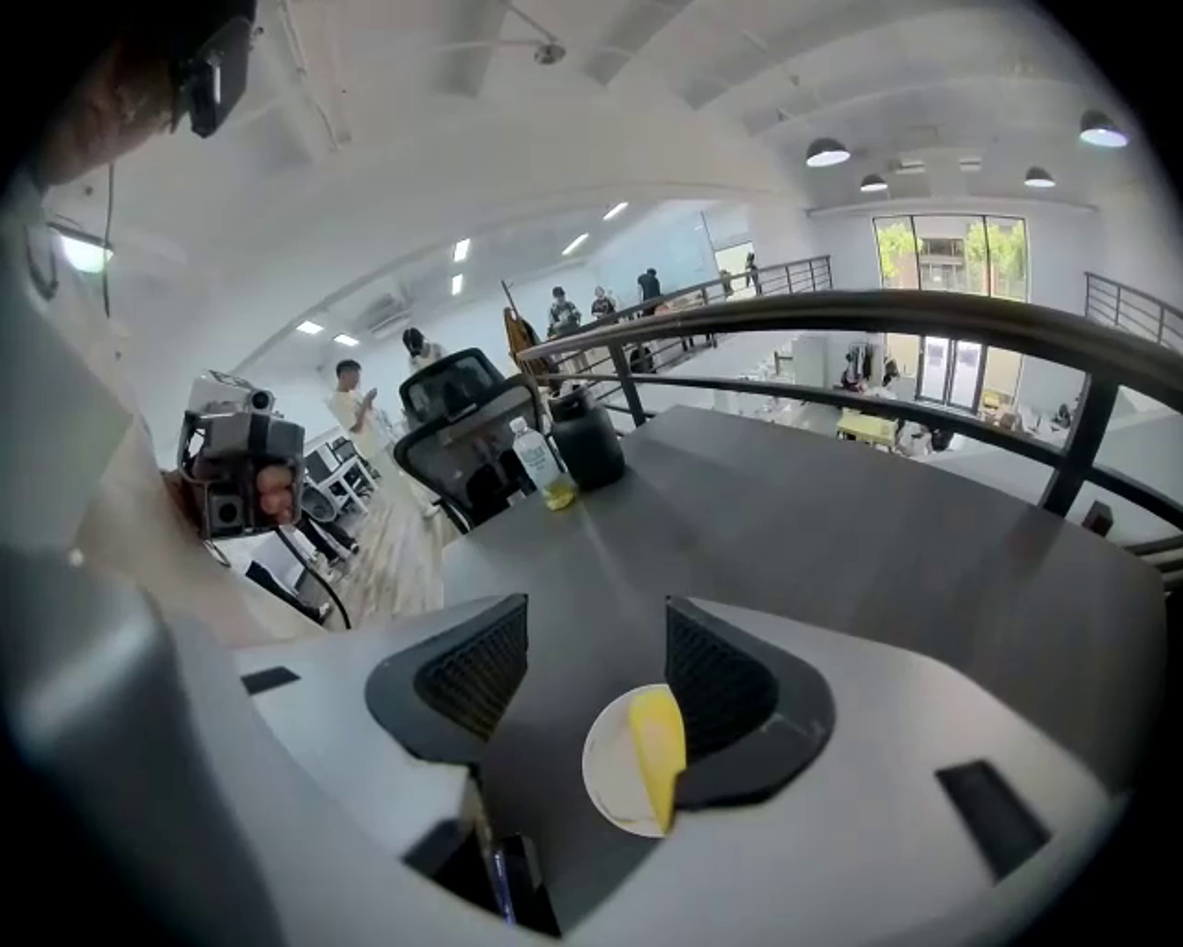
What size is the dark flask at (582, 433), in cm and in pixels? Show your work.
Physical size ≈ 20.6 cm
Opposite edges: (563, 395), (608, 484)
Size in pixels = √((608 − 563)² + (484 − 395)²) = 100 px
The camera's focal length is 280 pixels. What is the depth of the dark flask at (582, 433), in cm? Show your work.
Distance = focal length × physical size ÷ size in pixels = 280 × 20.6 ÷ 100 = 57.7 cm
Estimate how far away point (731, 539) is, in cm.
37.3
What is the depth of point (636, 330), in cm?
88.2
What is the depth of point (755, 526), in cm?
37.2
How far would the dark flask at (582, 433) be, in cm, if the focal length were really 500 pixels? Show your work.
Distance = focal length × physical size ÷ size in pixels = 500 × 20.6 ÷ 100 = 103.0 cm
